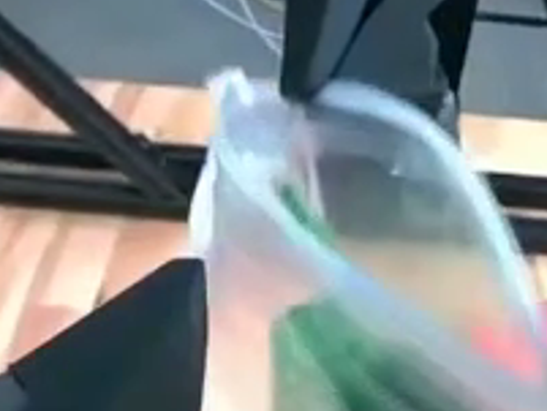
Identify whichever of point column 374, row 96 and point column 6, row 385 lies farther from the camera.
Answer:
point column 374, row 96
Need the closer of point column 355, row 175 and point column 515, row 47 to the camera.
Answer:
point column 355, row 175
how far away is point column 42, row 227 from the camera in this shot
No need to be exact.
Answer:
25 inches
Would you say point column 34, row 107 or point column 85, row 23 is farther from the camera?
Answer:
point column 85, row 23
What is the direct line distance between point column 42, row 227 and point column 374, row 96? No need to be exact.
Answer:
20 inches
